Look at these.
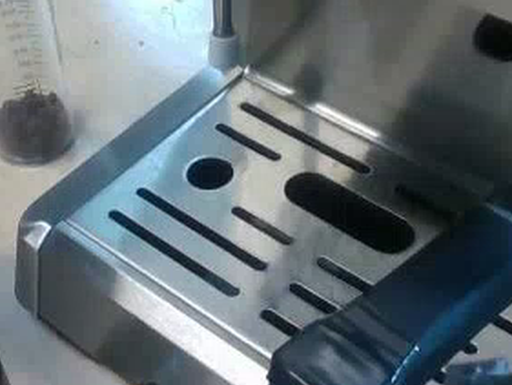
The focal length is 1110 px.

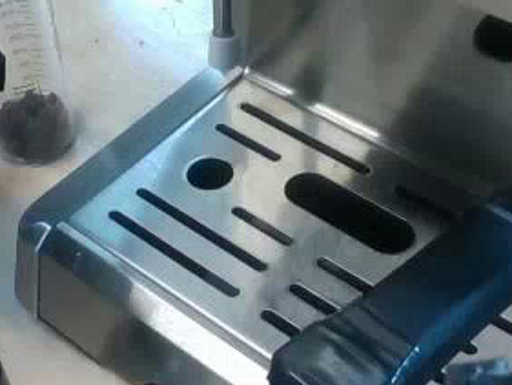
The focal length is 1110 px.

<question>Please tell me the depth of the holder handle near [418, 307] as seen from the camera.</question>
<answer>26.6 centimeters</answer>
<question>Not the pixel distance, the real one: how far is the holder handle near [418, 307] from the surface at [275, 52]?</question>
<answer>22.2 centimeters</answer>
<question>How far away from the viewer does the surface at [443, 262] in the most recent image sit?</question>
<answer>27.5 centimeters</answer>
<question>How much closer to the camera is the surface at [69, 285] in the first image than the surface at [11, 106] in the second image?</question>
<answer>8.2 centimeters</answer>
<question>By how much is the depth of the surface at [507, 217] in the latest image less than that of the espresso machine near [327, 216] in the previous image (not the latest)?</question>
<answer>15.5 centimeters</answer>
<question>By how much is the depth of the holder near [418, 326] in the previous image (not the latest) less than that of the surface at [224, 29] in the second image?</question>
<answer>18.4 centimeters</answer>
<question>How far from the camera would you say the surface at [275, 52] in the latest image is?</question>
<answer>46.8 centimeters</answer>
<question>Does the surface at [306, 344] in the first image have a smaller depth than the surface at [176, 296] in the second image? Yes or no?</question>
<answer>Yes</answer>
